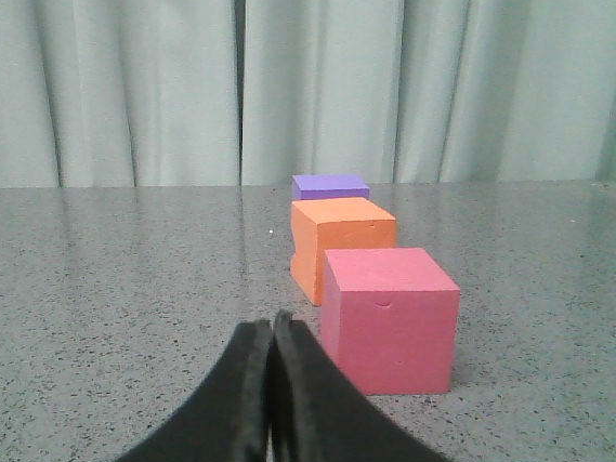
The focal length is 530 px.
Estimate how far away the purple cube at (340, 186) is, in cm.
46.6
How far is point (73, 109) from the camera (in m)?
0.681
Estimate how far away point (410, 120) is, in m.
0.724
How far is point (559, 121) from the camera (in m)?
0.737
